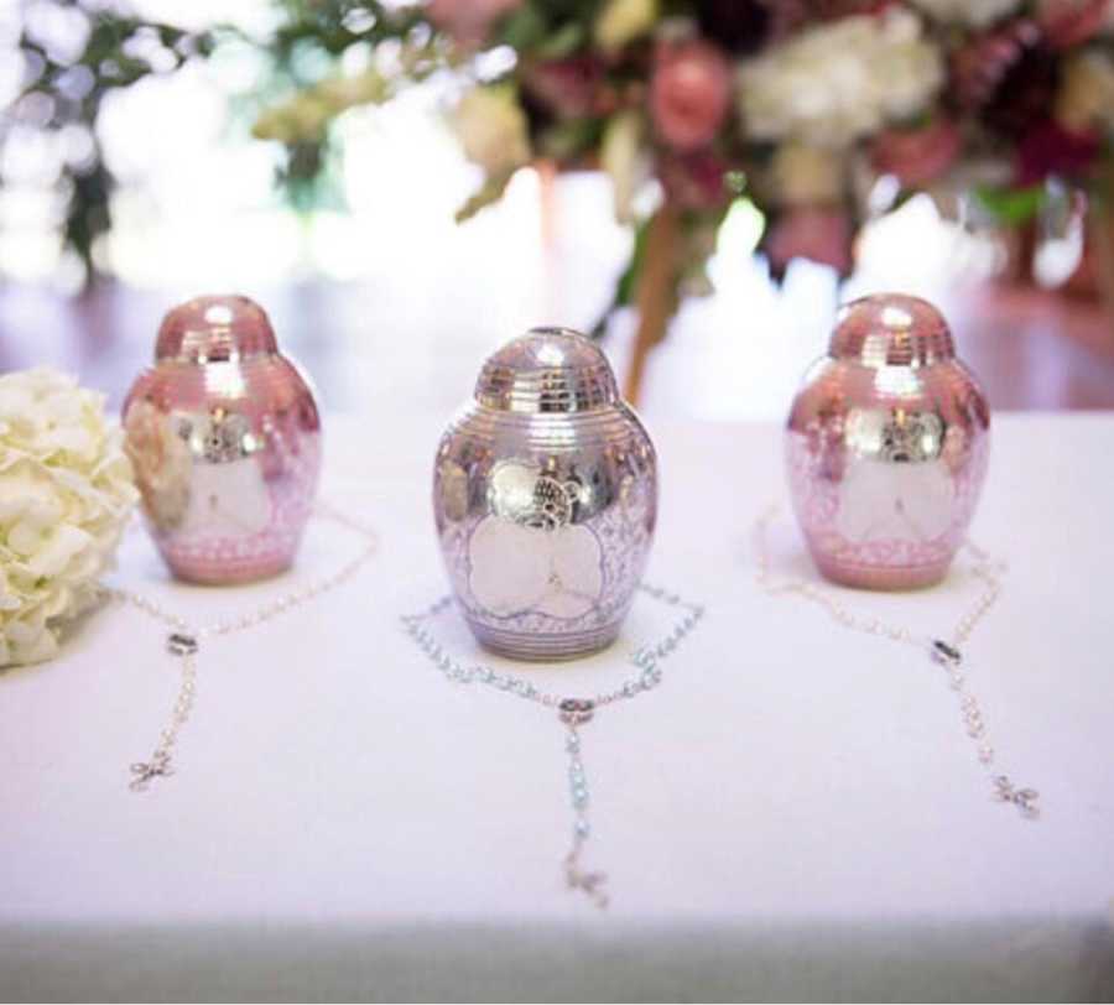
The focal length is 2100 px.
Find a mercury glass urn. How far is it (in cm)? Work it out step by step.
Location: (545, 499)
Edge pixels: (542, 657), (550, 328)
Size in pixels = sqrt((550 - 542)^2 + (657 - 328)^2) = 329 px
Real size: about 14.6 cm
Distance from the camera = focal length * real size / size in pixels = 2100 * 14.6 / 329 = 93.2 cm
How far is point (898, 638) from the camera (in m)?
0.99
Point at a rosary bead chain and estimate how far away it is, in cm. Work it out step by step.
Location: (567, 712)
Edge pixels: (448, 595), (607, 905)
Size in pixels = sqrt((607 - 448)^2 + (905 - 595)^2) = 348 px
Real size: about 15.5 cm
Distance from the camera = focal length * real size / size in pixels = 2100 * 15.5 / 348 = 93.5 cm
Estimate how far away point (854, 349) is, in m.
1.04
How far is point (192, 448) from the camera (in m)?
1.02
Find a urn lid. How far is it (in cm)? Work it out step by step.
Location: (547, 374)
Edge pixels: (477, 380), (612, 371)
Size in pixels = sqrt((612 - 477)^2 + (380 - 371)^2) = 135 px
Real size: about 6.0 cm
Distance from the camera = focal length * real size / size in pixels = 2100 * 6.0 / 135 = 93.3 cm
